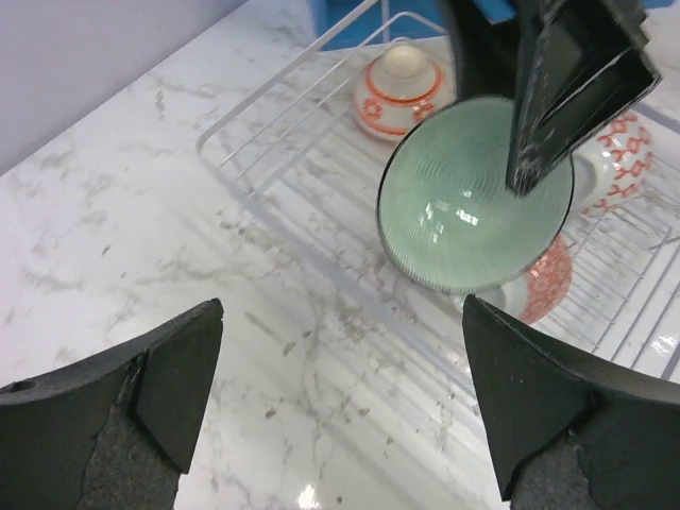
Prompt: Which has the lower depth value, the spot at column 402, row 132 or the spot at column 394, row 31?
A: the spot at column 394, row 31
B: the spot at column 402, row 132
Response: B: the spot at column 402, row 132

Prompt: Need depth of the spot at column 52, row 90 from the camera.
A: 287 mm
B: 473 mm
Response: B: 473 mm

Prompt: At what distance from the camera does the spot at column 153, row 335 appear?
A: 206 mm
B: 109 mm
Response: B: 109 mm

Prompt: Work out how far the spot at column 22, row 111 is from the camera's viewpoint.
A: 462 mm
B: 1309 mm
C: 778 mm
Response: A: 462 mm

